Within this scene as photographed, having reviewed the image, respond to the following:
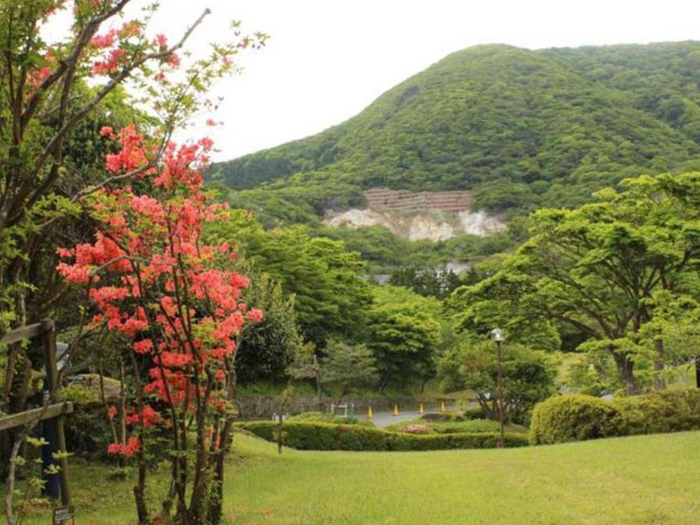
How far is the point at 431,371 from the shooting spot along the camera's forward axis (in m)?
37.3

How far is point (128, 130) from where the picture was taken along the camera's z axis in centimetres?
601

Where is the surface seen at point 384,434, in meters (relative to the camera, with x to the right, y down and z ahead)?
(0.89, 4.57, 19.61)

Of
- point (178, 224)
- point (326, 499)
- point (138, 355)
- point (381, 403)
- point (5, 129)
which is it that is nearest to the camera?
point (5, 129)

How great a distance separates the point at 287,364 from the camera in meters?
18.7

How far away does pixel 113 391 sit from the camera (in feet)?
36.3

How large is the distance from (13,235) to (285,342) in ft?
47.2

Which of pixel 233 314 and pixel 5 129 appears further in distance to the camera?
pixel 233 314

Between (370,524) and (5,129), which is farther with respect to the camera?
(370,524)

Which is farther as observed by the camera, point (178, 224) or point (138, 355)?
point (138, 355)

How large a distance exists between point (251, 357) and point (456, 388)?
55.1 ft

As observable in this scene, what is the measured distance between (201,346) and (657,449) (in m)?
7.65

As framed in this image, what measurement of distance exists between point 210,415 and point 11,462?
4.74m

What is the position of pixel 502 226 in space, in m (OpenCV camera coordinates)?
(15.18, -3.60, 73.37)

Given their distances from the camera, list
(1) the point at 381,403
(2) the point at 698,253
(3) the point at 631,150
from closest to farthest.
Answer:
(2) the point at 698,253 → (1) the point at 381,403 → (3) the point at 631,150

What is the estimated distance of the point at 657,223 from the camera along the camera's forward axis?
68.3 feet

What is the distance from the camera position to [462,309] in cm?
2471

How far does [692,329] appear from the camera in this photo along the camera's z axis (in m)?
15.9

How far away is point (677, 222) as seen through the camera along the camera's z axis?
20.2 meters

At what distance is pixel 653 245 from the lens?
19341mm

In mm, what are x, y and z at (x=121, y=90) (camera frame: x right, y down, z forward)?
(-1493, -1123, 4626)

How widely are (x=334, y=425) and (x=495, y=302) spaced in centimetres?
636

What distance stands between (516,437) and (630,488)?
490 inches
